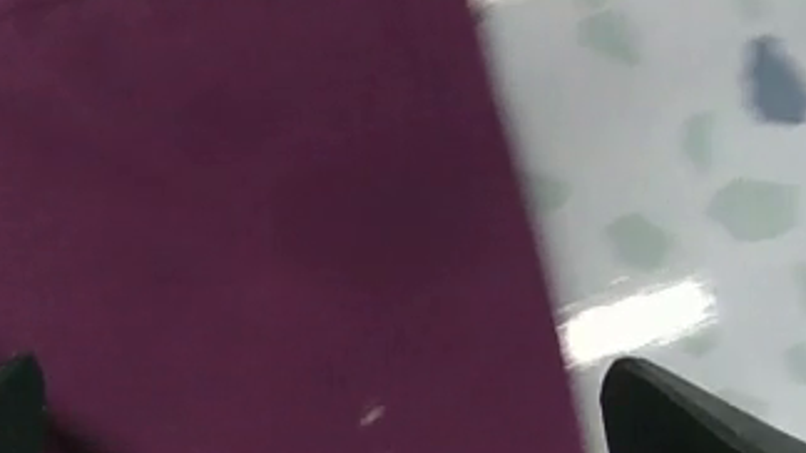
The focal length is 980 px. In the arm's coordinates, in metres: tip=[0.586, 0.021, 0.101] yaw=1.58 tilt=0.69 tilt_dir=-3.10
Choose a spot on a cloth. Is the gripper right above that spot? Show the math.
Cloth: at (192, 165)
Spot straight below the gripper: (333, 277)
Error right in the image ≈ -0.032 m
Error up in the image ≈ 0.026 m
Image right, in the arm's axes = (cos(yaw), sin(yaw)) = (cos(1.58), sin(1.58)) = (-0.009, 1.000)
Image up, in the arm's axes = (-sin(yaw), cos(yaw)) = (-1.000, -0.009)
Move = error right · image right + error up · image up = -0.032 · (-0.009, 1.000) + 0.026 · (-1.000, -0.009) = (-0.026, -0.032) m
Target = tip + move = (0.586, 0.021) + (-0.026, -0.032) = (0.560, -0.011) m
Distance to move = √((-0.026)² + (-0.032)²) = 0.041 m
Lined up (within 0.02 m)? 0.041 ≥ 0.02, so no
